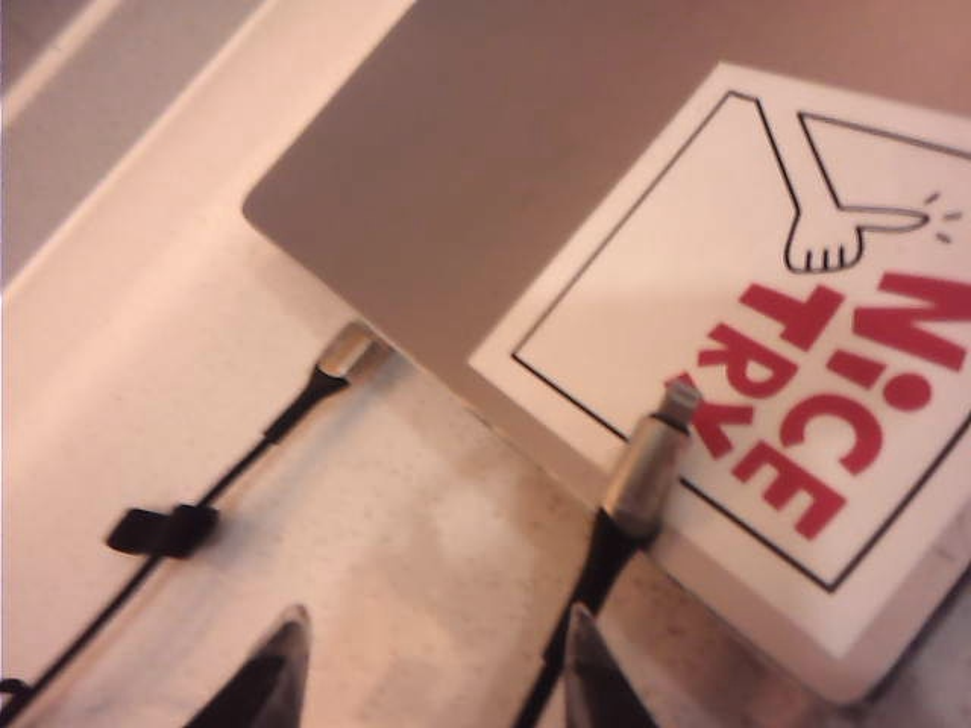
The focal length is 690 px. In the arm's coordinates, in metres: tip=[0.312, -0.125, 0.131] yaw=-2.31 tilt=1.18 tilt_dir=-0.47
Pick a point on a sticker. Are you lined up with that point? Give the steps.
Sticker: pixel (777, 261)
Where the gripper would land, going straight down: (526, 676)
Offset right in the image ≈ 0.053 m
Offset up in the image ≈ 0.068 m
Image right, in the arm's axes = (cos(yaw), sin(yaw)) = (cos(-2.31), sin(-2.31)) = (-0.674, -0.739)
Image up, in the arm's axes = (-sin(yaw), cos(yaw)) = (0.739, -0.674)
Move = offset right * image right + offset up * image up = 0.053 * (-0.674, -0.739) + 0.068 * (0.739, -0.674) = (0.015, -0.085) m
New position = tip + move = (0.312, -0.125) + (0.015, -0.085) = (0.327, -0.210) m
Length of the move = sqrt(0.015^2 + (-0.085)^2) = 0.086 m
Lined up (within 0.02 m)? 0.086 >= 0.02, so no
